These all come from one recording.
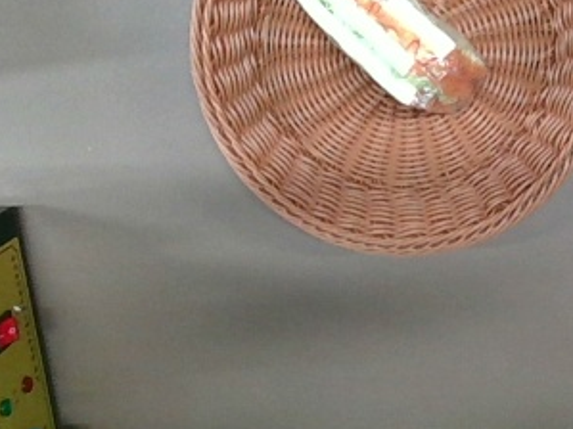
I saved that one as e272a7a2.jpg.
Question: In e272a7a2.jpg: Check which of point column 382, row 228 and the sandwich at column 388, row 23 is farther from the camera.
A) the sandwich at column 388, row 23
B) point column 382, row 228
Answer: B

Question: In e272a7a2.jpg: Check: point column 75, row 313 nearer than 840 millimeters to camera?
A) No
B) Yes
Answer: B

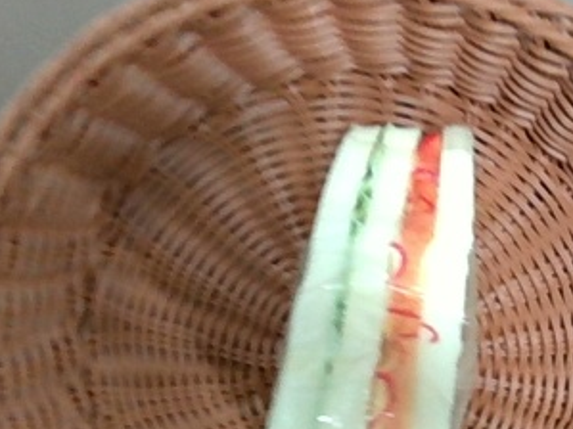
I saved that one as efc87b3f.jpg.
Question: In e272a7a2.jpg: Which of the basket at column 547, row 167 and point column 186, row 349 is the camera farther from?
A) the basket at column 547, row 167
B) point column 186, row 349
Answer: B

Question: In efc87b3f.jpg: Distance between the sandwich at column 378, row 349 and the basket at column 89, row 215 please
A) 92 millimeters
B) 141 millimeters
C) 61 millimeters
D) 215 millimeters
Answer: B

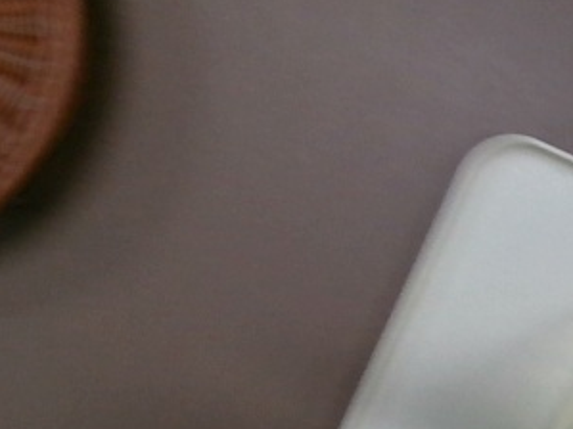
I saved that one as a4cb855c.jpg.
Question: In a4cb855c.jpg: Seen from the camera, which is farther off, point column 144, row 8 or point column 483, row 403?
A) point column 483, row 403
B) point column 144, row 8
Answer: B

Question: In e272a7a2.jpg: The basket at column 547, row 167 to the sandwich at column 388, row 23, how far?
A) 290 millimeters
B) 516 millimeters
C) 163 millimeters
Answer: C

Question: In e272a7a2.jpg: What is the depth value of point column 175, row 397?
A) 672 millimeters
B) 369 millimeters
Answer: A

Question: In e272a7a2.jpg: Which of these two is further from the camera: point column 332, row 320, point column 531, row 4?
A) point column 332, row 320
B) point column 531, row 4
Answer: A

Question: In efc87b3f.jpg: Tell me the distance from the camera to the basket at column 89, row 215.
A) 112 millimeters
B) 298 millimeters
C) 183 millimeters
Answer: B

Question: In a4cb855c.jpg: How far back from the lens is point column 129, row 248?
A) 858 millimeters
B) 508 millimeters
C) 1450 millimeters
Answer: B

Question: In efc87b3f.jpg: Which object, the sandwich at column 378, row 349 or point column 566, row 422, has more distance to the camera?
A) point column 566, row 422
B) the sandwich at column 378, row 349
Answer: A

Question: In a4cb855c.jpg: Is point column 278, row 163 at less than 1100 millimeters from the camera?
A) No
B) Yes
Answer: B

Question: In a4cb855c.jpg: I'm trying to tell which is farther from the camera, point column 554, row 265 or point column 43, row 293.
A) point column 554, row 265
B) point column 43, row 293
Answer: B

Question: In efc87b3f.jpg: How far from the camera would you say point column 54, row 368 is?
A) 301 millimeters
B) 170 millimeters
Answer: A

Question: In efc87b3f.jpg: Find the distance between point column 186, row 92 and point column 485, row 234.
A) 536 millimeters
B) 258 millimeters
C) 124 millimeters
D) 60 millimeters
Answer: C

